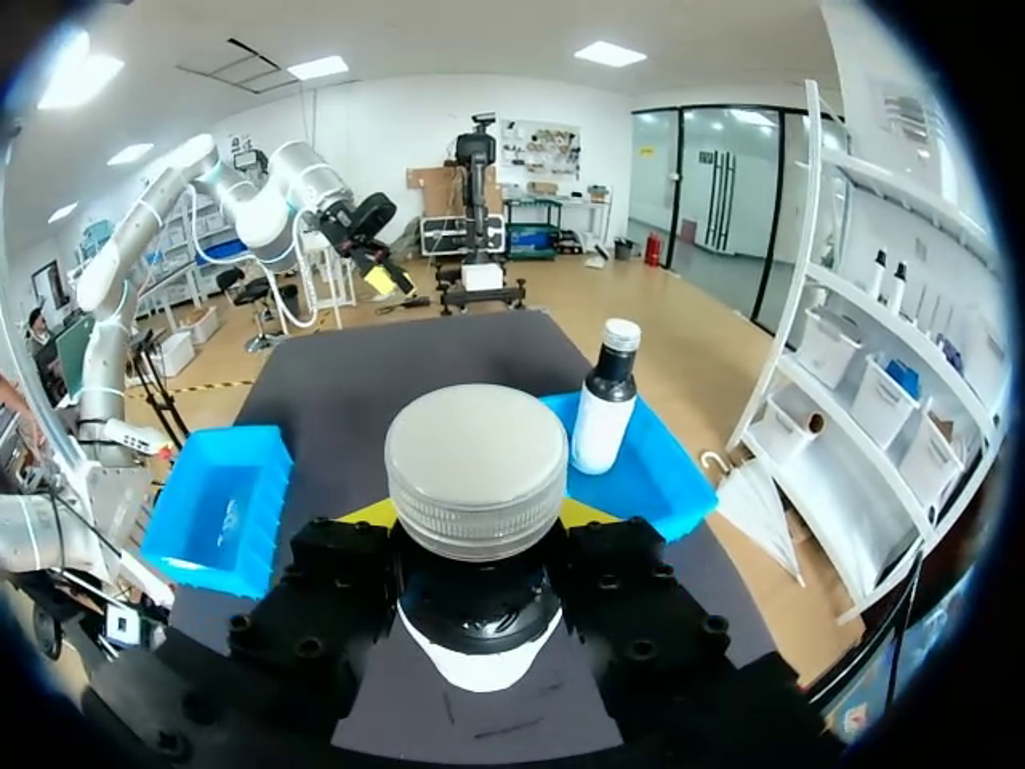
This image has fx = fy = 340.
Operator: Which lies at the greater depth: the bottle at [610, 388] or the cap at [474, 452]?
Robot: the bottle
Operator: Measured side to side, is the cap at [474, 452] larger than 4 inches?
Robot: nope
